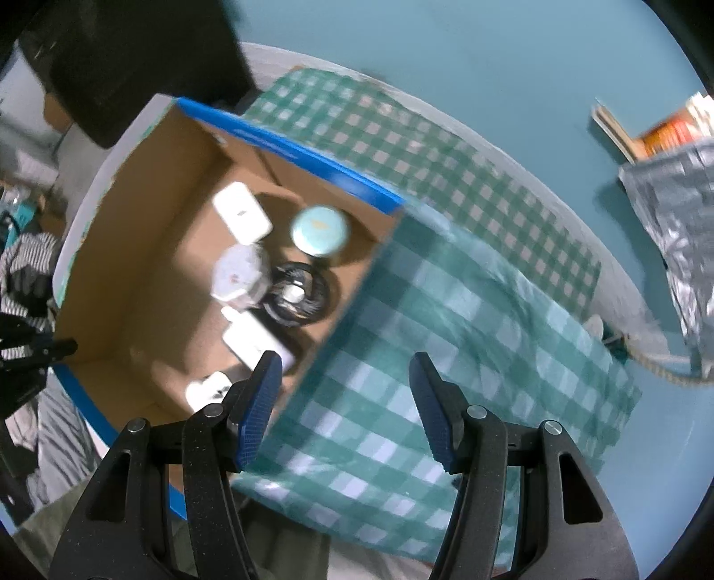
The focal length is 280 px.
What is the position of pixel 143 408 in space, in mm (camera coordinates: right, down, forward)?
(-225, 133, 225)

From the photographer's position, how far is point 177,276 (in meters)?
0.262

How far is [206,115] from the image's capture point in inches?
6.78

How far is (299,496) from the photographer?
24.4 cm

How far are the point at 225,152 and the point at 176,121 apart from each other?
77mm

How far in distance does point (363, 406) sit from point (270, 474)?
0.443ft

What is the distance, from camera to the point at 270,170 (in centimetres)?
23.2

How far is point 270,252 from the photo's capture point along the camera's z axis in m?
0.263

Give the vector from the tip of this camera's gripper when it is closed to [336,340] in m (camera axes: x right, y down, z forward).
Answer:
(-0.010, 0.012, 0.129)

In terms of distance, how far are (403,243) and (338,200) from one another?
0.287 feet

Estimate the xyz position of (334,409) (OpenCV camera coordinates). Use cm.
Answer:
(-1.2, 11.8, 25.2)

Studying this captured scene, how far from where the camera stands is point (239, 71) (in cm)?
71.6

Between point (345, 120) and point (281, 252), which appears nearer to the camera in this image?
point (281, 252)

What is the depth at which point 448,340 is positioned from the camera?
0.843 ft

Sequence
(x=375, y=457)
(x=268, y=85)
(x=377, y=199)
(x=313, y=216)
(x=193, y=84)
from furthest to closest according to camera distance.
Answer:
(x=268, y=85) → (x=193, y=84) → (x=375, y=457) → (x=313, y=216) → (x=377, y=199)

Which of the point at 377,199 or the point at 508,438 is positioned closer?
the point at 508,438

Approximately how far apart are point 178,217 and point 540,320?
1.406 feet

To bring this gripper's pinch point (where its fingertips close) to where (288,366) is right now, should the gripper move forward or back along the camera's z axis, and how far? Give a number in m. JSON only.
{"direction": "forward", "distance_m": 0.092}

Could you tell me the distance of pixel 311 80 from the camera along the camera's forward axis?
24.46 inches

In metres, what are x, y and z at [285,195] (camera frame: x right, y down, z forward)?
(-0.062, -0.097, 0.268)

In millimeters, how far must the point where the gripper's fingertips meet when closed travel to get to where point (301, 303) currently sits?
113

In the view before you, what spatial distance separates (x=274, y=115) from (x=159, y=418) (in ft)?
2.419

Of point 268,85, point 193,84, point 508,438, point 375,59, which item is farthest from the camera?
point 268,85

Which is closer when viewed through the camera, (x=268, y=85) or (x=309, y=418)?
(x=309, y=418)

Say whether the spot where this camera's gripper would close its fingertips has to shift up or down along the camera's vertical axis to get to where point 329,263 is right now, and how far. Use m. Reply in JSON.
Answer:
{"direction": "up", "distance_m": 0.060}

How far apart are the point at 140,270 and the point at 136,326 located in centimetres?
6.8

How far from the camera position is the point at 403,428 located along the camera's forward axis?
0.821 ft
